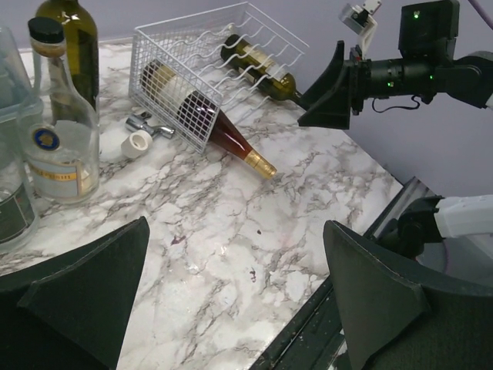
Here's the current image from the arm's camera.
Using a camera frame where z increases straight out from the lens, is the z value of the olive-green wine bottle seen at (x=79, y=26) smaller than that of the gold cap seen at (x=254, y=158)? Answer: yes
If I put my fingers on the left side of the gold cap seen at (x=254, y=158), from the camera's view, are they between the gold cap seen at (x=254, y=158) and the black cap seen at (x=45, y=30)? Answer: yes
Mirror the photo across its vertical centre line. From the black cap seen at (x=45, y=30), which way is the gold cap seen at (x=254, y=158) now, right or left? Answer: left
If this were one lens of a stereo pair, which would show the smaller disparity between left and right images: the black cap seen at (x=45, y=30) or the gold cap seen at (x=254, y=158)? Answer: the gold cap
